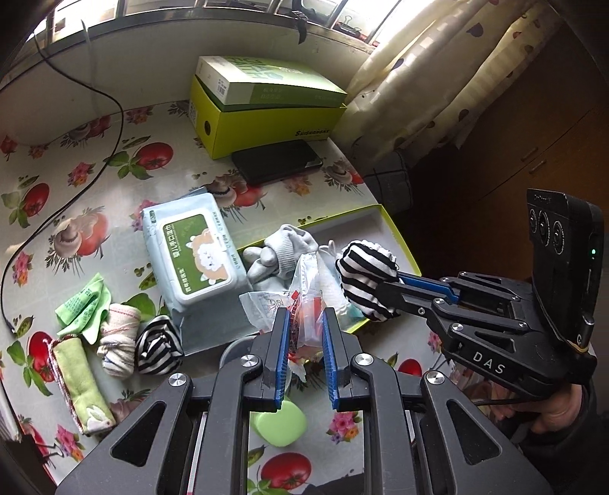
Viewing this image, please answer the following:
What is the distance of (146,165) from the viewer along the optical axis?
29.4 centimetres

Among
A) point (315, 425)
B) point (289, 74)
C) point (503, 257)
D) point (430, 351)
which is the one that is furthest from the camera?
point (503, 257)

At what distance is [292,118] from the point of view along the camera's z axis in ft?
1.19

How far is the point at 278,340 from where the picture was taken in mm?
93

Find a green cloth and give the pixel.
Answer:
[85, 304]

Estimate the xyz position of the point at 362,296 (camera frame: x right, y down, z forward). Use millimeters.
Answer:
(46, 32, 173)

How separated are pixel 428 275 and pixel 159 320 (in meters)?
1.17

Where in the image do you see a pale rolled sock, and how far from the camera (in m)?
[117, 338], 0.169 m

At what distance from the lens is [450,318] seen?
118 mm

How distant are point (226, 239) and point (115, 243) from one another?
16.7 cm

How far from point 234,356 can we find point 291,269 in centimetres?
11.5

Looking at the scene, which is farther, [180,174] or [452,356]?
[180,174]

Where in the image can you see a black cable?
(103, 170)

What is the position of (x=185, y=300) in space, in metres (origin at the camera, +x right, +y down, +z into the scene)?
(-0.108, 0.041, 0.194)

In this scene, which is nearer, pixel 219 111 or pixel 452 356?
pixel 452 356

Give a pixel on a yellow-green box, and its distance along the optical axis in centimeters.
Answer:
(263, 114), 31.4 centimeters

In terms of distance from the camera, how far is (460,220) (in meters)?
0.86

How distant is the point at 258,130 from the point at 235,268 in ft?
0.82

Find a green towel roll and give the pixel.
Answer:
[80,377]

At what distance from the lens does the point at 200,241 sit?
0.728 feet

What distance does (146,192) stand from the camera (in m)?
0.28

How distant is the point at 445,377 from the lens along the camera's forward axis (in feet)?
0.21

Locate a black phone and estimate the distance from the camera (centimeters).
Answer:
(276, 162), 38.4 centimeters
